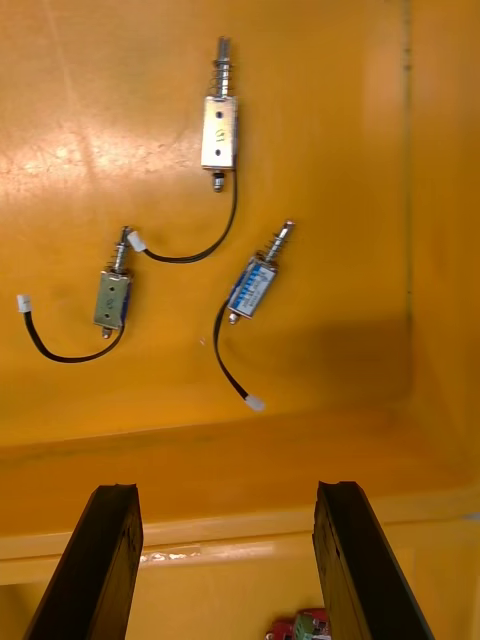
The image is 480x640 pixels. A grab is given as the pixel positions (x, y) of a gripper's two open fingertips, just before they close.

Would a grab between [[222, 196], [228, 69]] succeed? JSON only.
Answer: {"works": true}

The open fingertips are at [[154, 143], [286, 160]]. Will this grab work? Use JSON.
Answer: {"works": true}

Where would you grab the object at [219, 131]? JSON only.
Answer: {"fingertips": [[181, 135], [261, 136]]}

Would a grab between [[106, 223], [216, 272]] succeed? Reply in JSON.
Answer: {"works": true}

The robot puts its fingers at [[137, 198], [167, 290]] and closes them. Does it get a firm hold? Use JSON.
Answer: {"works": true}

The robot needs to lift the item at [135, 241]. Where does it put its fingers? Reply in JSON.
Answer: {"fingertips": [[109, 225], [212, 272]]}

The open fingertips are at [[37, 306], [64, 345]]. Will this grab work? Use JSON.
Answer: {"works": false, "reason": "too_narrow"}

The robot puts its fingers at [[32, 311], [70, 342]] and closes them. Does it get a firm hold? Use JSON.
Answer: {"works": false, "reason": "finger_hits_object"}

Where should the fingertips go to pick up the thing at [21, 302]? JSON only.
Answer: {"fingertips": [[28, 342], [81, 331]]}

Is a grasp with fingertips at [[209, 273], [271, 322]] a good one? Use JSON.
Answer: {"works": true}

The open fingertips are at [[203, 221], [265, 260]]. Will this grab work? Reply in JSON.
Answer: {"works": false, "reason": "finger_hits_object"}

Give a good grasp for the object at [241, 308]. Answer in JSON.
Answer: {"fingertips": [[231, 246], [292, 282]]}

